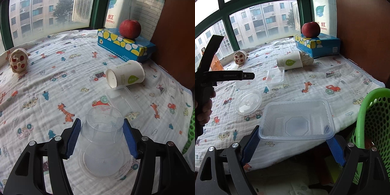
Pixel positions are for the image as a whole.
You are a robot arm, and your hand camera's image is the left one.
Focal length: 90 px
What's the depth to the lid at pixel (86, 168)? About 128 mm
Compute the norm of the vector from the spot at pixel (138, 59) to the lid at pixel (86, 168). About 340 mm
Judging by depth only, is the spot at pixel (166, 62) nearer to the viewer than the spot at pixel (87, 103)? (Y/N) N
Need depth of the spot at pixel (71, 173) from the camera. About 118 mm
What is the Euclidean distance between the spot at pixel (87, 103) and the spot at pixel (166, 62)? About 399 mm
